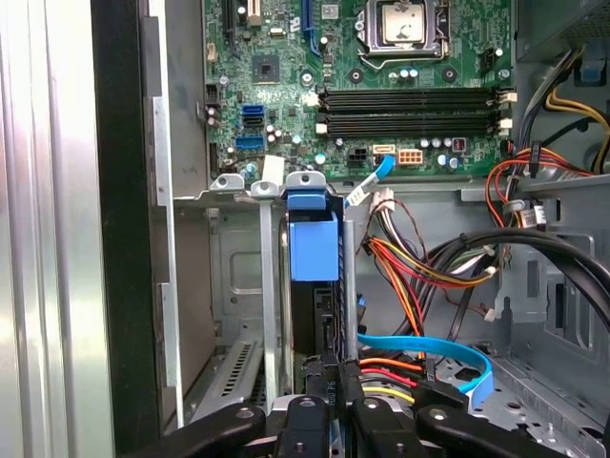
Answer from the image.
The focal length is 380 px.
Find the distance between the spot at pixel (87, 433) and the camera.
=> 33.8 centimetres
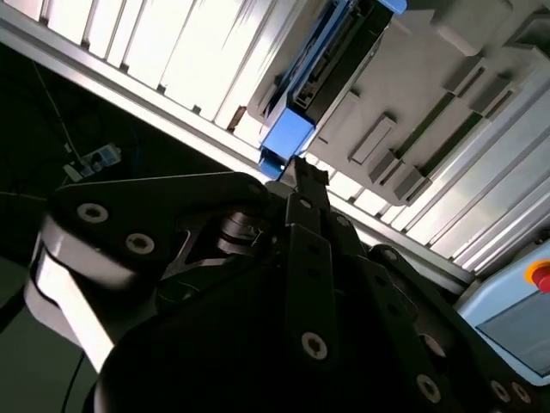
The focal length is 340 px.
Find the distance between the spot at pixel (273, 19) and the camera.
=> 30.7 centimetres
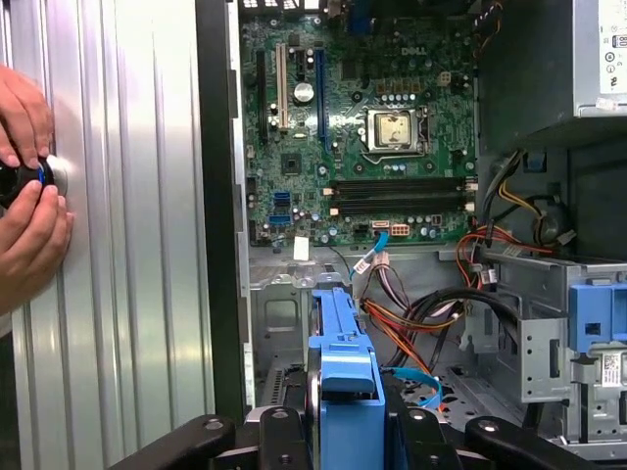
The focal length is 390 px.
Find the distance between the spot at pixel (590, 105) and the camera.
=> 26.9 centimetres
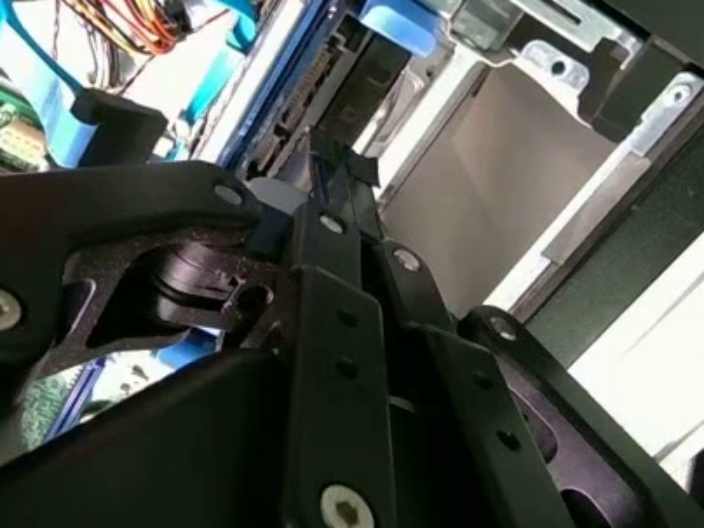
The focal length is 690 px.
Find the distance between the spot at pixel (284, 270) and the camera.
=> 10.6 centimetres
